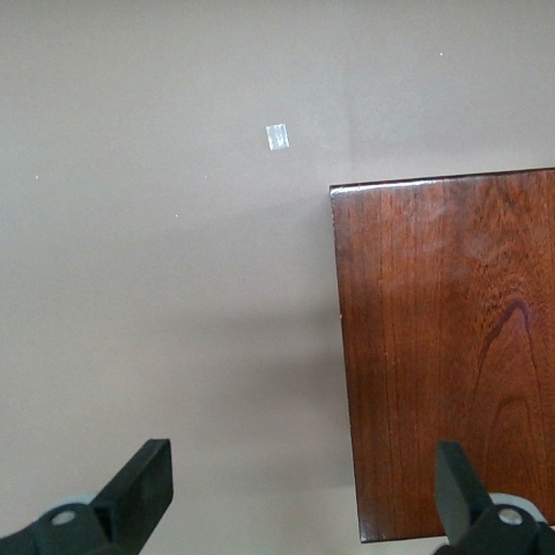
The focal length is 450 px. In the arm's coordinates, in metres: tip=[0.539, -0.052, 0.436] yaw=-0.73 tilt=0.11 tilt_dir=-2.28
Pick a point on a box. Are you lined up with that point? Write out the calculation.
Box: pixel (486, 348)
Where the gripper would land: (324, 265)
Error right in the image ≈ 0.148 m
Error up in the image ≈ -0.046 m
Image right, in the arm's axes = (cos(yaw), sin(yaw)) = (cos(-0.73), sin(-0.73)) = (0.745, -0.667)
Image up, in the arm's axes = (-sin(yaw), cos(yaw)) = (0.667, 0.745)
Move = error right × image right + error up × image up = 0.148 × (0.745, -0.667) + (-0.046) × (0.667, 0.745) = (0.080, -0.133) m
Target = tip + move = (0.539, -0.052) + (0.080, -0.133) = (0.619, -0.185) m
Distance to move = √(0.080² + (-0.133)²) = 0.155 m
Lined up (within 0.02 m)? 0.155 ≥ 0.02, so no
